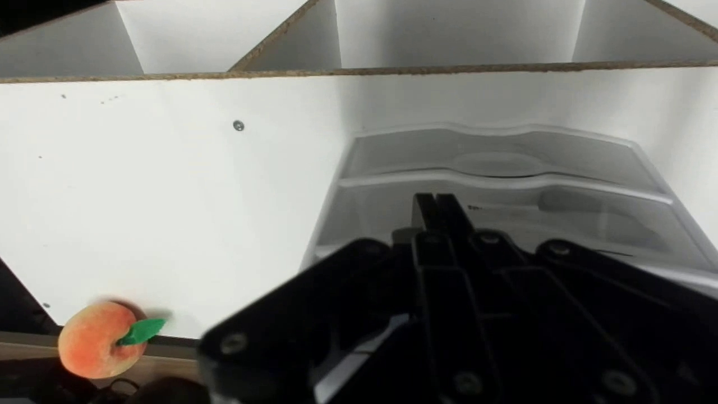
Prompt: ok so the spot at pixel column 366, row 144 and the spot at pixel column 108, row 23, which one is further away from the camera in this shot
Response: the spot at pixel column 108, row 23

Prompt: What's the spatial distance between the spot at pixel column 138, row 114 and the spot at pixel column 635, row 271?
Response: ~302 mm

Prompt: I need to know which is nearer the camera, the spot at pixel column 138, row 114 or the spot at pixel column 211, row 360.
Response: the spot at pixel column 211, row 360

Prompt: Give me the depth of the spot at pixel column 268, row 72.
Response: ~260 mm

Prompt: Checking: how far is the spot at pixel column 108, row 23 from the spot at pixel column 410, row 72?
Response: ~480 mm

